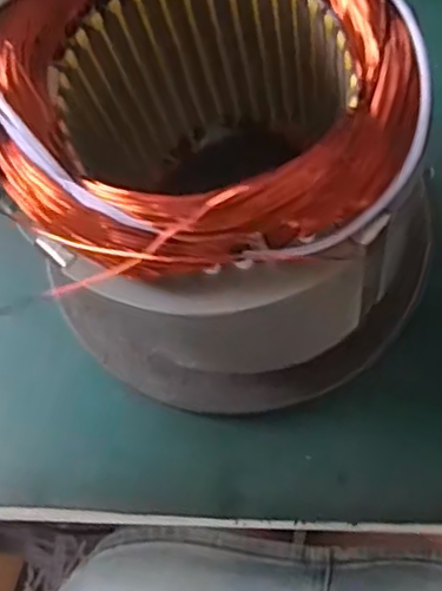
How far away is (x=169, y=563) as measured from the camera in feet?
1.739

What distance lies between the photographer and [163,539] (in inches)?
21.55

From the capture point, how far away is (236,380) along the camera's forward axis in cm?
37.0

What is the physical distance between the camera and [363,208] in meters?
0.239

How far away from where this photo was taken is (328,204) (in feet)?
0.780

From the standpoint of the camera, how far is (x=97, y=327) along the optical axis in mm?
389

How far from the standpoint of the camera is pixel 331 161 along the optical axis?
0.232 meters
